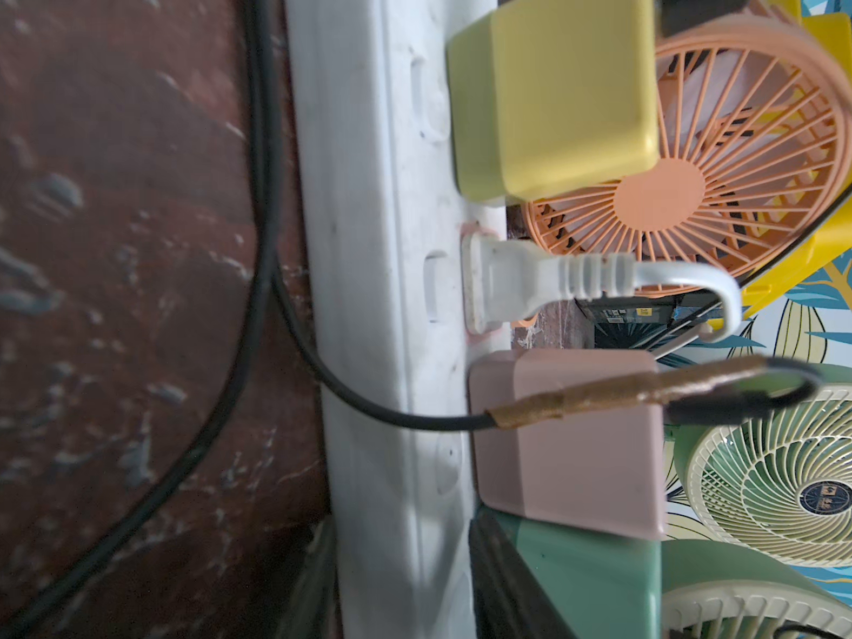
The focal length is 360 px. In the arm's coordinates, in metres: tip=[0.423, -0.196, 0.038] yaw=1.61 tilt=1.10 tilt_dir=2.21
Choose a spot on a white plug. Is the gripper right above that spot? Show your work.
White plug: pixel (515, 278)
Where the gripper would land: (400, 528)
Error right in the picture: about 0.014 m
Error up in the picture: about 0.061 m
Picture right, in the arm's axes = (cos(yaw), sin(yaw)) = (cos(1.61), sin(1.61)) = (-0.039, 0.999)
Picture up, in the arm's axes = (-sin(yaw), cos(yaw)) = (-0.999, -0.039)
Move = error right * picture right + error up * picture up = 0.014 * (-0.039, 0.999) + 0.061 * (-0.999, -0.039) = (-0.061, 0.012) m
Goal = tip + move = (0.423, -0.196) + (-0.061, 0.012) = (0.362, -0.184) m
Length of the move = sqrt((-0.061)^2 + 0.012^2) = 0.062 m
Lined up (within 0.02 m)? 0.062 >= 0.02, so no
